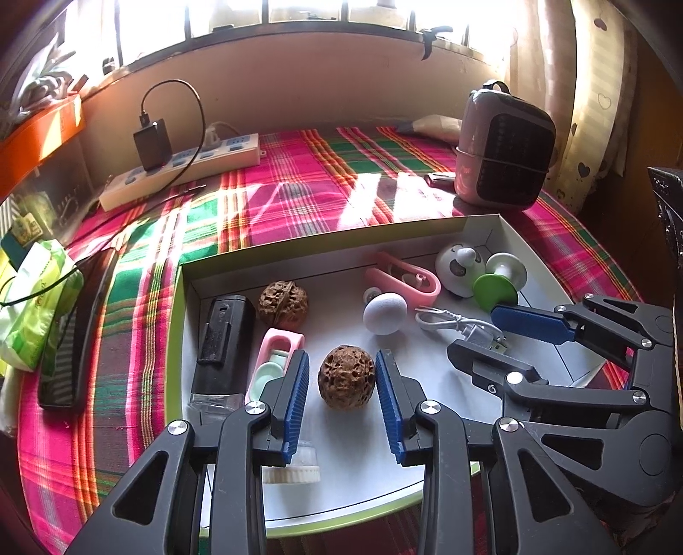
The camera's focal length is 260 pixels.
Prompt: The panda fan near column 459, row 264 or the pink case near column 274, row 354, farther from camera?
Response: panda fan

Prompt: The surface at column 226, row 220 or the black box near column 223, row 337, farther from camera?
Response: surface at column 226, row 220

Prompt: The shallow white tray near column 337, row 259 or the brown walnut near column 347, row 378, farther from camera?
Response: shallow white tray

